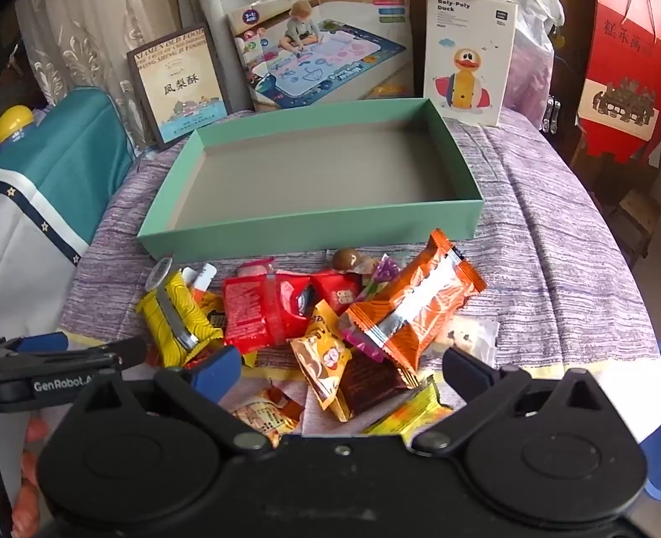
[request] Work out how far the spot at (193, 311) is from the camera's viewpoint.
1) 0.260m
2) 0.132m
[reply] 1
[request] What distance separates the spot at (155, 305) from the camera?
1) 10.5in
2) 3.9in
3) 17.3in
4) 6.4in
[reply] 1
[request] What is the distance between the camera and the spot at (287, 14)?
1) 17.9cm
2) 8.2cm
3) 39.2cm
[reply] 3
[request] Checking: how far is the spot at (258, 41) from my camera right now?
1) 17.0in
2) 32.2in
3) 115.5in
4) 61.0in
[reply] 1
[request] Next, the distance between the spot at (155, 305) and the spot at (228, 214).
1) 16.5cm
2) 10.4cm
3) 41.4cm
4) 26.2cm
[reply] 1
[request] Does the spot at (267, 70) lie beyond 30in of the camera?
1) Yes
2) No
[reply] 2
